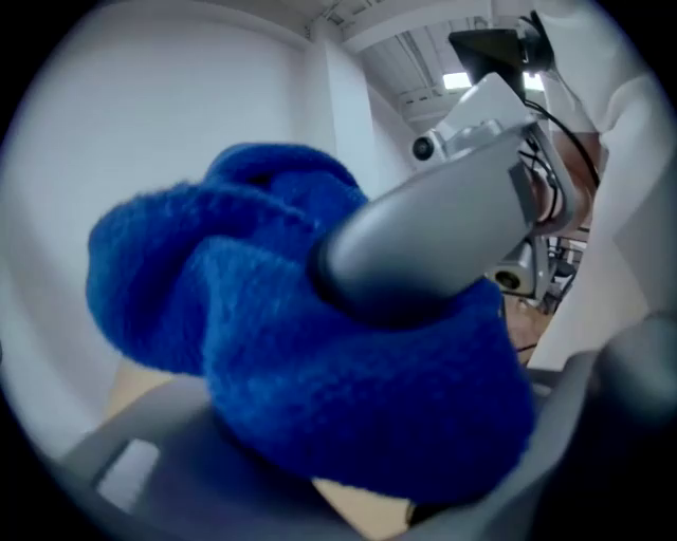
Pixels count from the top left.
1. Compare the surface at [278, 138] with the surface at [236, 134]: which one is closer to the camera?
The surface at [236, 134].
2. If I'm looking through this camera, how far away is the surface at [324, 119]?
74.2cm.
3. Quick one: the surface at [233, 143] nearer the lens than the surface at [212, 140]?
No.
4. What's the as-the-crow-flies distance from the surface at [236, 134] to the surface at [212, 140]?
12.9cm.
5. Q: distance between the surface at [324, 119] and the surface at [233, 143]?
52.7cm.
